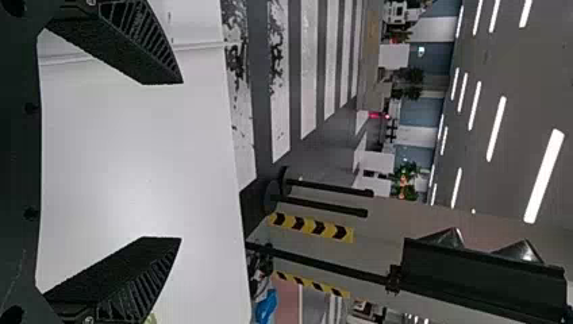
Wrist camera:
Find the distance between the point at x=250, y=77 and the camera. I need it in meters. Approx. 2.154 meters
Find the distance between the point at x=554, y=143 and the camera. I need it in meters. Approx. 3.309 meters
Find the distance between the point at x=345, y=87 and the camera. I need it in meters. Approx. 5.095 meters
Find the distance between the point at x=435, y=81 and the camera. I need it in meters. Approx. 12.876 meters
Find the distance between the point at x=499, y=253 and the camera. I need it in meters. Approx. 1.585 meters
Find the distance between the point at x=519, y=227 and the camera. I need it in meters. Approx. 2.544 meters
